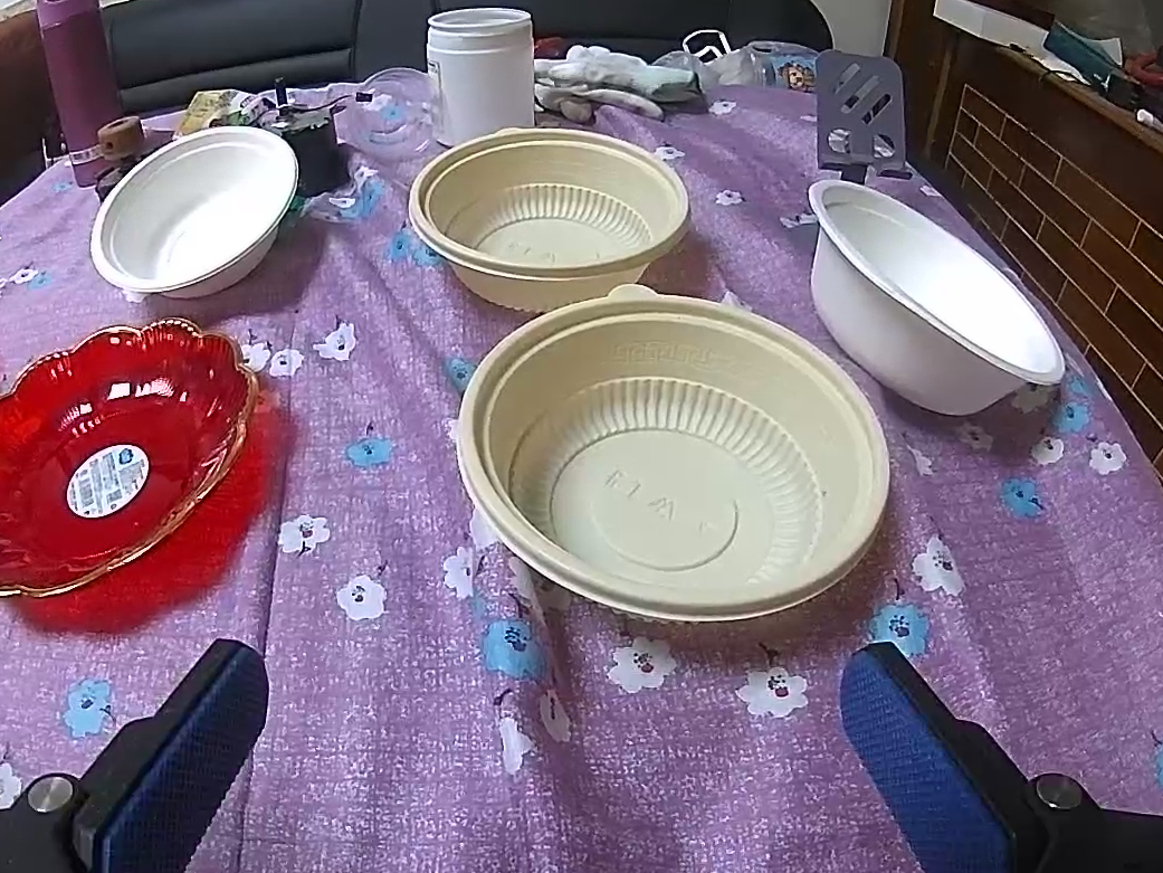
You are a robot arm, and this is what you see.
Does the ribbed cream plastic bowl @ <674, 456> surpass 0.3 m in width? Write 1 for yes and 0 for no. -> 0
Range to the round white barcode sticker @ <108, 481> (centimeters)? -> 25.7 cm.
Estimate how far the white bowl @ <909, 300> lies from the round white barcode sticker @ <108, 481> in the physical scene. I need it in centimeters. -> 34.0 cm.
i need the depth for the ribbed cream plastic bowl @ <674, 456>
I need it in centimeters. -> 27.4 cm.
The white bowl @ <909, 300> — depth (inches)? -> 9.2 in.
